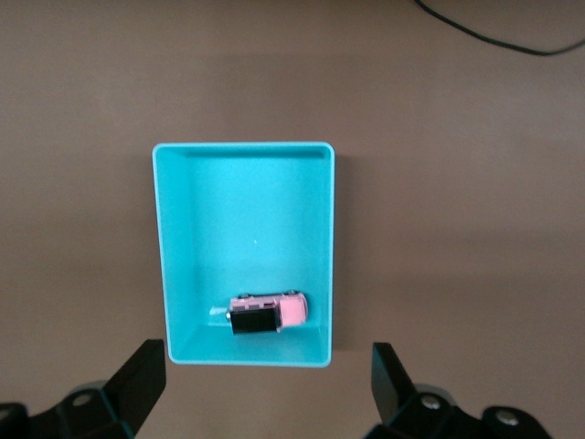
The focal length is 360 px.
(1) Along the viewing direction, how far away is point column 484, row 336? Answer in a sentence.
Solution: Point column 484, row 336 is at a depth of 594 millimeters.
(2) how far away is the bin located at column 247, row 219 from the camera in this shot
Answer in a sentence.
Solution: Judging by eye, the bin located at column 247, row 219 is 579 millimeters from the camera.
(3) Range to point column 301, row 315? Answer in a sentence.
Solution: In camera coordinates, point column 301, row 315 has a depth of 572 millimeters.
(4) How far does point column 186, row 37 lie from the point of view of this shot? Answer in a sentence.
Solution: Point column 186, row 37 lies at roughly 530 millimeters from the camera.
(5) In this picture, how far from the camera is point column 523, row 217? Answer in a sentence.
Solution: From where the picture was taken, point column 523, row 217 is about 554 millimeters away.
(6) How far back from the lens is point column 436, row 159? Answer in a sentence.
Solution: In camera coordinates, point column 436, row 159 has a depth of 545 millimeters.
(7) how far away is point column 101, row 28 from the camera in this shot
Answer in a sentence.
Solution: Relative to the camera, point column 101, row 28 sits at a depth of 534 millimeters.
